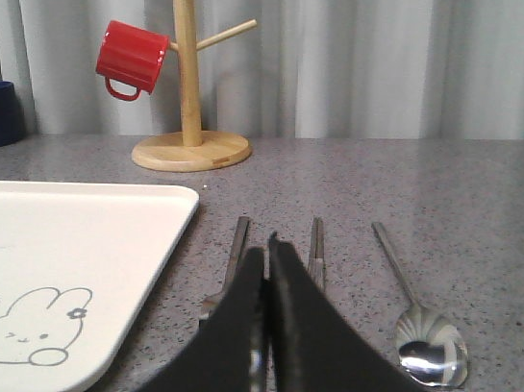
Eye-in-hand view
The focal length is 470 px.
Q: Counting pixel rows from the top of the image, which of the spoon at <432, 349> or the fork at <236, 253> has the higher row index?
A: the spoon
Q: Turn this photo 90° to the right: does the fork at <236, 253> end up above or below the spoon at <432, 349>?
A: above
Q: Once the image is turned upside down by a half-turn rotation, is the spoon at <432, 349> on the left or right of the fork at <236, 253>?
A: left
